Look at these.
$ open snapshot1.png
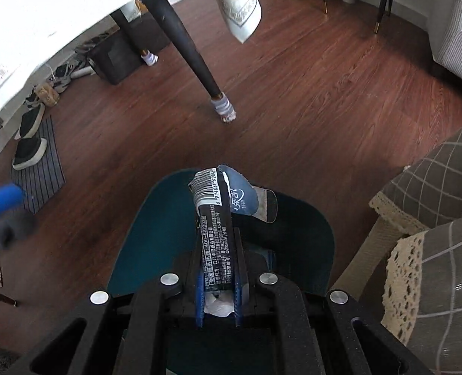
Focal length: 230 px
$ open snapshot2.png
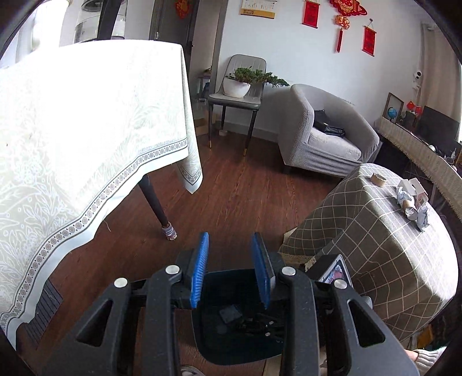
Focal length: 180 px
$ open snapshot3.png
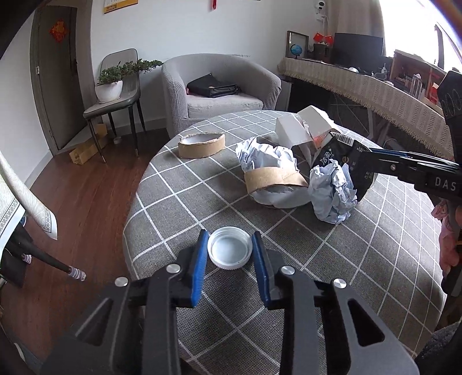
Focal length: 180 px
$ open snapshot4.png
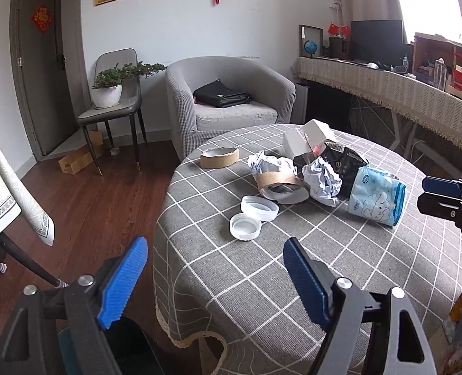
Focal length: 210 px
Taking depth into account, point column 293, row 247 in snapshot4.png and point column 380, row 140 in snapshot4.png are 164 cm apart.
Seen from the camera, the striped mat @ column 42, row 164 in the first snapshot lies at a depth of 75 cm.
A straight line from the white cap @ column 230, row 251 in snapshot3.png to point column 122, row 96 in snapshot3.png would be 135 cm long.
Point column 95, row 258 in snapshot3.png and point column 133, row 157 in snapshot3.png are 79 cm apart.
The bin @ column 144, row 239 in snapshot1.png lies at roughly 27 cm from the camera.
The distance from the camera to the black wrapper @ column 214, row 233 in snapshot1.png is 10 cm.
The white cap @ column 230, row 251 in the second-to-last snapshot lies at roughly 12 cm from the camera.
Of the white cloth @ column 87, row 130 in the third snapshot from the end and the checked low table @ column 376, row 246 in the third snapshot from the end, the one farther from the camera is the checked low table.
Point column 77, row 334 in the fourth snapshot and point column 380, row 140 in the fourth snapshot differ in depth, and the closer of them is point column 77, row 334 in the fourth snapshot.
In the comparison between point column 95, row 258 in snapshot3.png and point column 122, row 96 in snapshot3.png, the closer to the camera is point column 95, row 258 in snapshot3.png.
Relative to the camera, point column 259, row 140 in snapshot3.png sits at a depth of 25 cm.
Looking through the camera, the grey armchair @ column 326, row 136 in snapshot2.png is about 105 cm away.
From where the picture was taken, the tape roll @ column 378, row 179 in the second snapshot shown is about 31 cm away.
